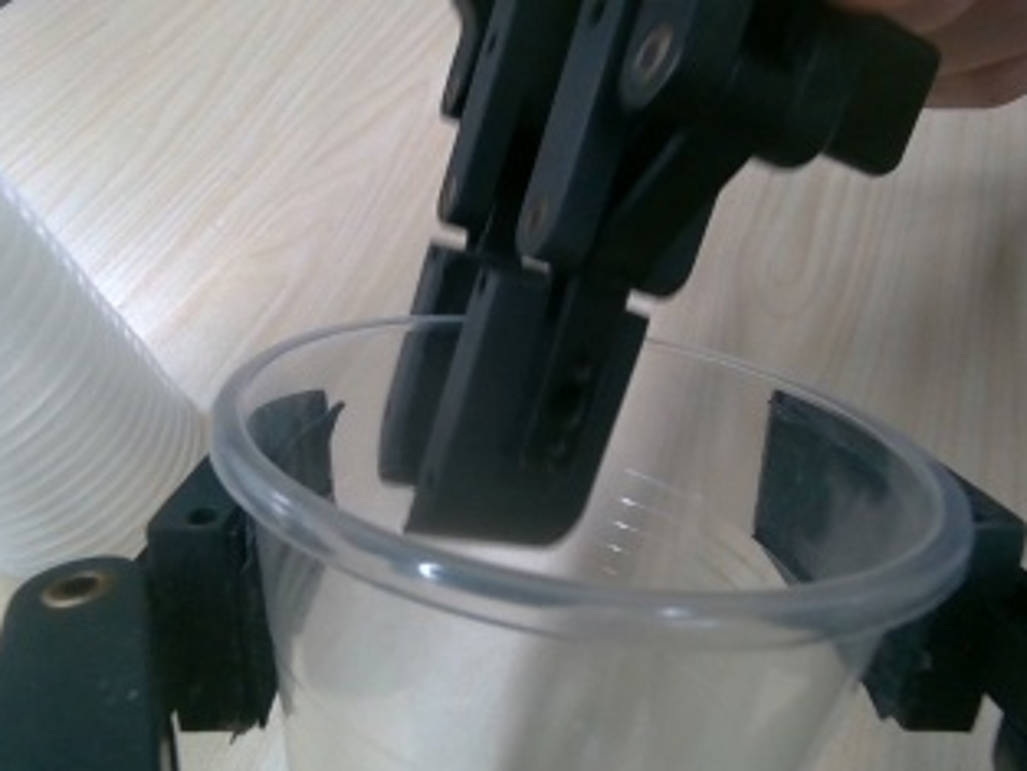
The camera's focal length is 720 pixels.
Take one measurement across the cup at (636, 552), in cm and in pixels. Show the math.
Real size ≈ 6.8 cm
Edges: (260, 552), (966, 552)
Apparent size = 966 - 260 = 706 px
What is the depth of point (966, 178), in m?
0.222
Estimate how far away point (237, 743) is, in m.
0.157
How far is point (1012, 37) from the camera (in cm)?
10.1
